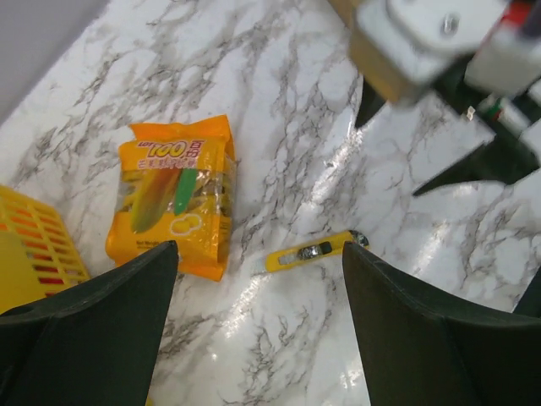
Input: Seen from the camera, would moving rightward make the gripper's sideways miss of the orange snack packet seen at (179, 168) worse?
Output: yes
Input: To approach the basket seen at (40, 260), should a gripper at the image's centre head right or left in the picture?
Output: left
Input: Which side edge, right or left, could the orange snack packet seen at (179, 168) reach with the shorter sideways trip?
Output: left
